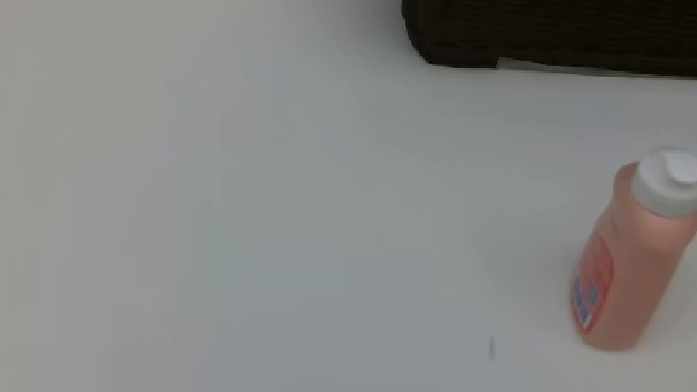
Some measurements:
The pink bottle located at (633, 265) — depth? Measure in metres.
0.355 metres
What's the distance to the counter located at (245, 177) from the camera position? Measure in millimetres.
477 millimetres
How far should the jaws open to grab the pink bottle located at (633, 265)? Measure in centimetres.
3.8 centimetres
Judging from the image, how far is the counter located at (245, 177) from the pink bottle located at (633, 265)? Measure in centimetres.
21.7 centimetres
